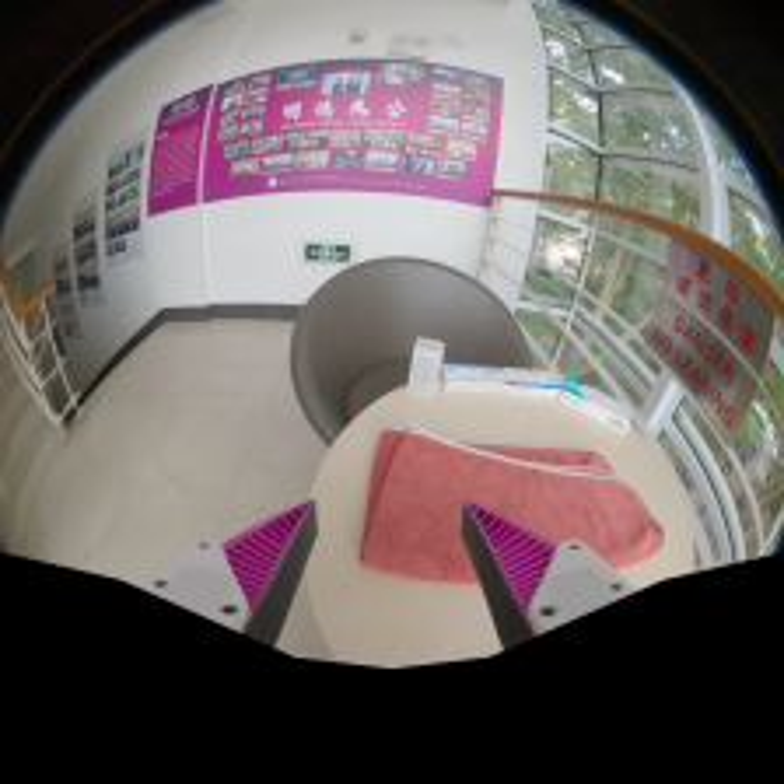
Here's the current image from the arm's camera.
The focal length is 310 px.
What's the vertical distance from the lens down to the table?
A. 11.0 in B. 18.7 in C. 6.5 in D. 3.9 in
A. 11.0 in
